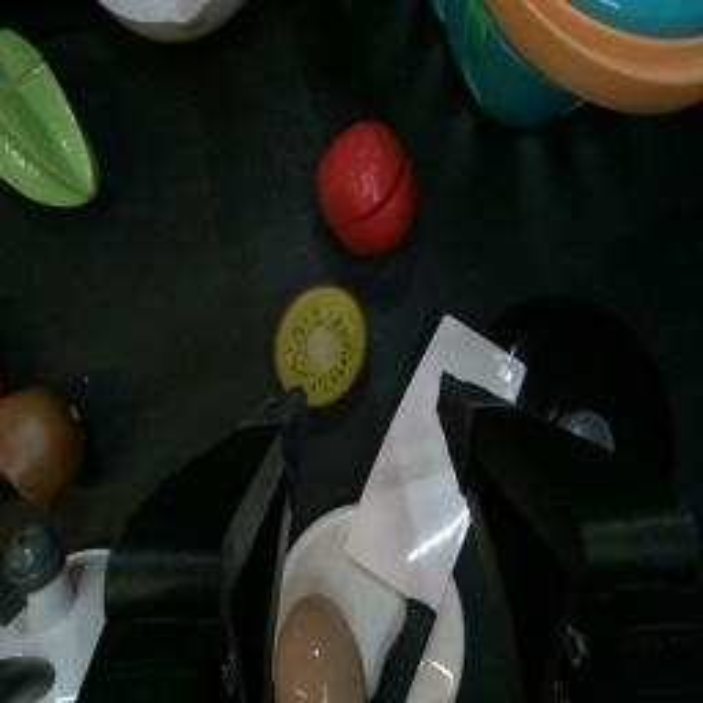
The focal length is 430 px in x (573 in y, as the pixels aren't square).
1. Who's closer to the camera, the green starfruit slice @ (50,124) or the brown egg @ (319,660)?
The brown egg.
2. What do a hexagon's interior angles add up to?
The interior angles of a hexagon add up to 720 degrees.
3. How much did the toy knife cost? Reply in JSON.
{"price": null, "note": "The photo can't show what the toy knife cost."}
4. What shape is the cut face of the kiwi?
The kiwi's cut face is oval.
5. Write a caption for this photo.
A black gripper hovers over play food and a toy knife on a dark surface.
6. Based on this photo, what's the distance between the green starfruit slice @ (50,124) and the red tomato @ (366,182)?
190 millimeters.
